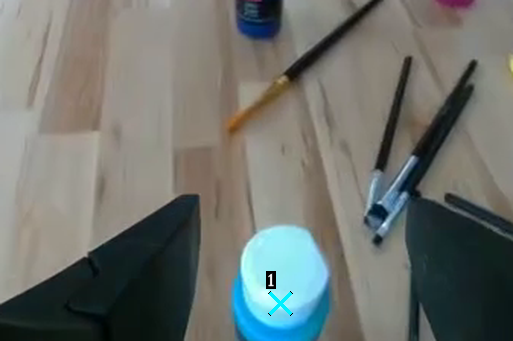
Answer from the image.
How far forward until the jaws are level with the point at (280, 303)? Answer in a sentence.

The along-axis distance from the fingertips to the point at (280, 303) works out to 2.3 centimeters.

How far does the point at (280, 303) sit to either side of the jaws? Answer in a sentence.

The left/right displacement of the point at (280, 303) relative to the tool tip is 0.6 centimeters to the left.

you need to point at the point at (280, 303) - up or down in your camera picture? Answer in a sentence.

Pointing the TCP at the point at (280, 303) means moving it in the image down.

